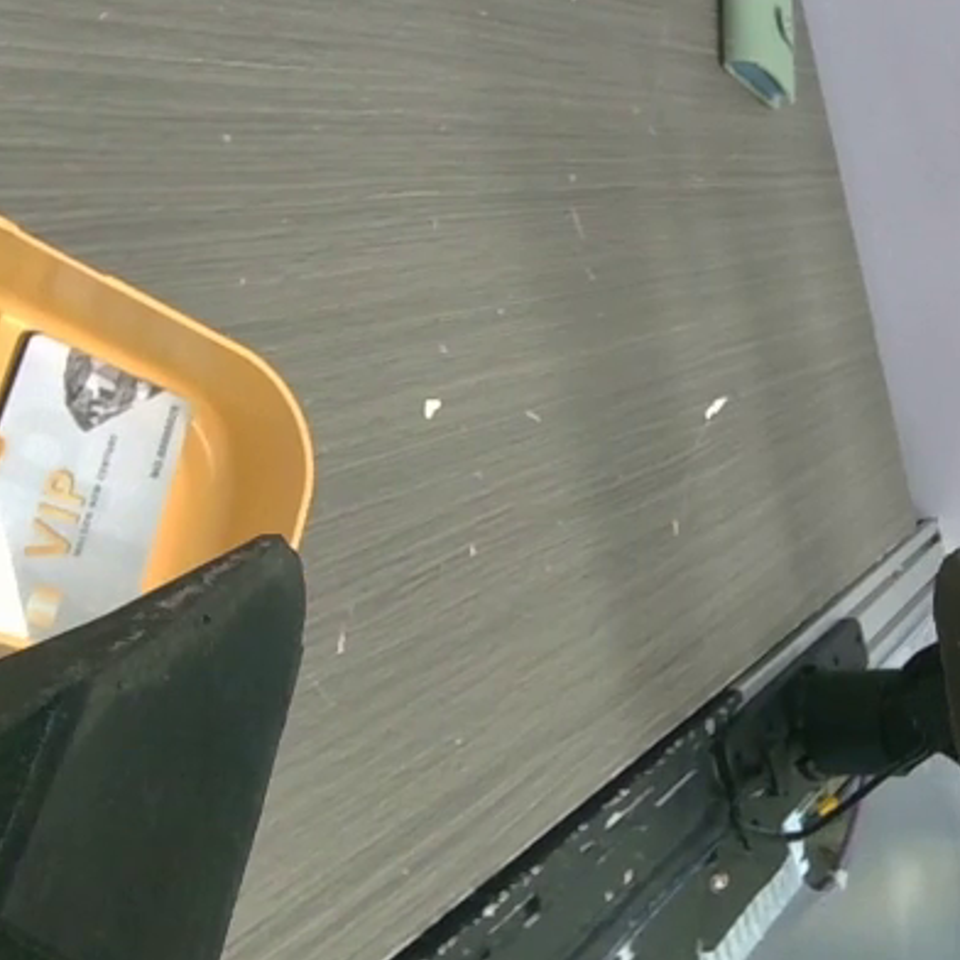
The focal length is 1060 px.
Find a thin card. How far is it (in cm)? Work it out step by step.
Pixel: (50, 557)
Opposite edges: (19, 634), (97, 361)
Span in the image = √((97 - 19)² + (634 - 361)²) = 284 px
Physical span ≈ 8.2 cm
Depth = focal length · physical span / span in the image = 1060 · 8.2 / 284 = 30.6 cm
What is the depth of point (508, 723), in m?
0.45
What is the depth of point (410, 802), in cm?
40.1
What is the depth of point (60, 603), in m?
0.30
